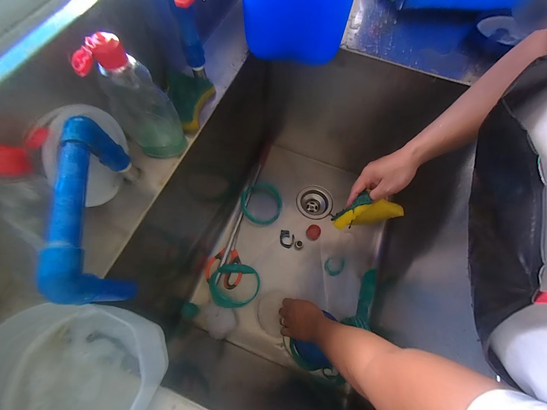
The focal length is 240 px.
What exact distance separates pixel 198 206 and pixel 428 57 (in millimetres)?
665

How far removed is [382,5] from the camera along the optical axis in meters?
0.51

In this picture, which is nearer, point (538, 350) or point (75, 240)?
point (538, 350)

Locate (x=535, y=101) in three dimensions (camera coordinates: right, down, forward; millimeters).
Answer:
(213, -84, 192)

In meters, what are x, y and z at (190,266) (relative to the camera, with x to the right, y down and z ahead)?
(-0.219, 0.164, 0.630)

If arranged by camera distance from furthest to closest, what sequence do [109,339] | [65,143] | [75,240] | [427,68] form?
[427,68], [109,339], [65,143], [75,240]

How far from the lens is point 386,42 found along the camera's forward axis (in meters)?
0.47

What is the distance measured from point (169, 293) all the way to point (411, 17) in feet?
2.73

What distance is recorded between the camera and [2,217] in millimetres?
198

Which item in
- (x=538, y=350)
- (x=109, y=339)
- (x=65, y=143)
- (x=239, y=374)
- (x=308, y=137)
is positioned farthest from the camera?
(x=308, y=137)

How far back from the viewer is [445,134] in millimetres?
364

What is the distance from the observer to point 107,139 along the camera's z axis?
10.57 inches

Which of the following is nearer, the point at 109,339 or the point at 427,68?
the point at 109,339

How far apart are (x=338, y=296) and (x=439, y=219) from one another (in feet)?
1.18

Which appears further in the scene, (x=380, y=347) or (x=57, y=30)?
(x=380, y=347)

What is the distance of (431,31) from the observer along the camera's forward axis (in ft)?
1.62

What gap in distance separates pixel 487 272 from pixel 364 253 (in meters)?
0.78

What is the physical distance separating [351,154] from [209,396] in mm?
734

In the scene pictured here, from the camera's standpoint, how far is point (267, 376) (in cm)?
56.9

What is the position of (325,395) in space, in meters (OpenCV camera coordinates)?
(0.118, 0.436, 0.541)

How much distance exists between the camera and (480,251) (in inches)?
6.67

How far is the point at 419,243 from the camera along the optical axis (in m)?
0.58

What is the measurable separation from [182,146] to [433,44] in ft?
1.75
